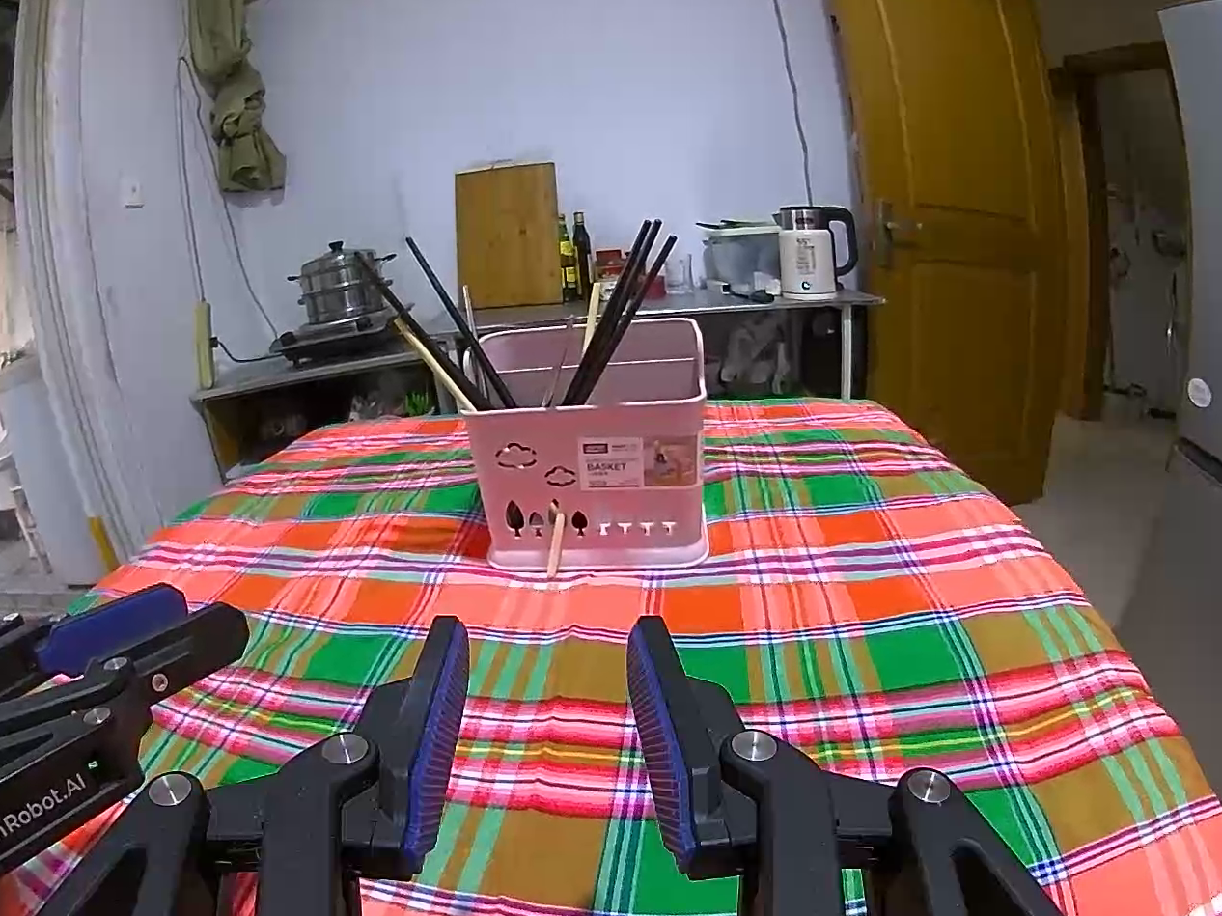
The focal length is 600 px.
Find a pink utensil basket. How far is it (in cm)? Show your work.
Pixel: (620, 462)
Edge pixels: (474, 456), (702, 439)
Apparent size = √((702 - 474)² + (456 - 439)²) = 229 px
Physical size ≈ 13.9 cm
Distance from the camera = focal length × physical size / apparent size = 600 × 13.9 / 229 = 36.4 cm
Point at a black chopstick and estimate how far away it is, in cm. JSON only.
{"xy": [475, 345], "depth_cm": 37.7}
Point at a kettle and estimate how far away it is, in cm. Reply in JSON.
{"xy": [807, 245], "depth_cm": 126.4}
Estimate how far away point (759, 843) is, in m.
0.060
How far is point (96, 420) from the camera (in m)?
1.145
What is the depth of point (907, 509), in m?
0.370
